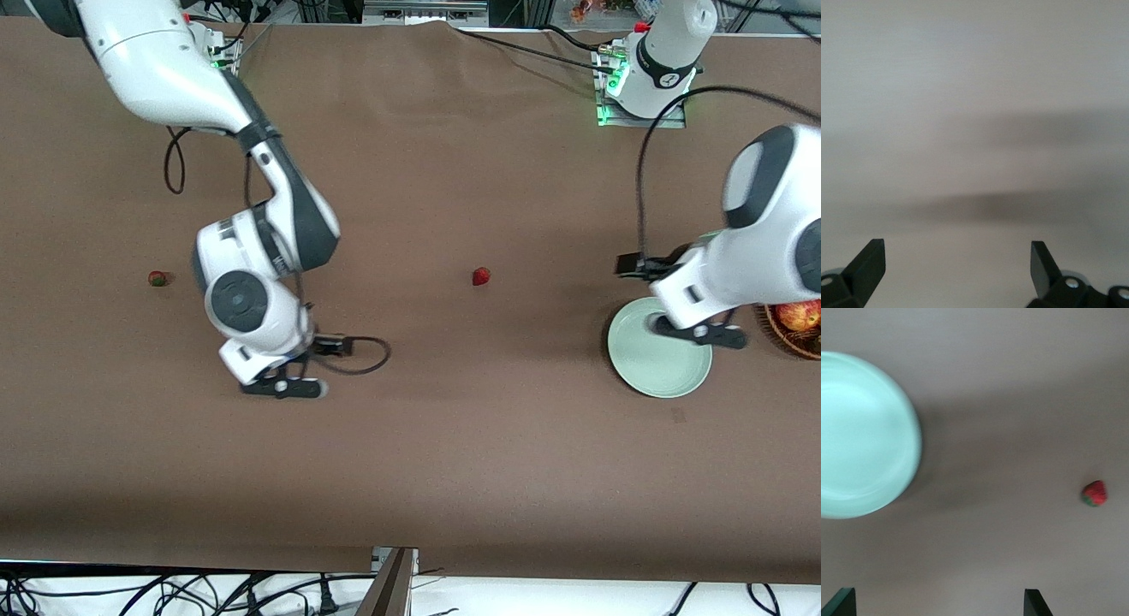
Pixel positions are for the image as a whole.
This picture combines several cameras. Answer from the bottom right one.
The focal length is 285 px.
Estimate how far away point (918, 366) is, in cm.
33.4
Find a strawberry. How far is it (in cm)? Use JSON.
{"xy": [1095, 493], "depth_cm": 40.5}
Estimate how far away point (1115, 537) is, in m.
0.462
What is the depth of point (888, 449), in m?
0.362
